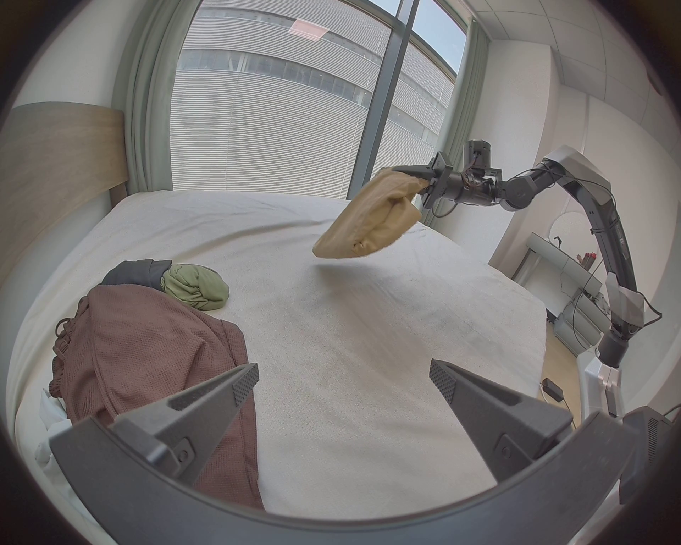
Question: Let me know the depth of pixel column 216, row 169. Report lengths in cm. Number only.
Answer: 90.1

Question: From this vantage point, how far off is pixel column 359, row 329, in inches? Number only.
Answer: 13.0

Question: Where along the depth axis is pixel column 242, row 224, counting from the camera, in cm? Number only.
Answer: 56.1

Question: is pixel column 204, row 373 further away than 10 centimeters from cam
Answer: Yes

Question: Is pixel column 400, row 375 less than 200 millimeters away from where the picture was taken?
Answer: No

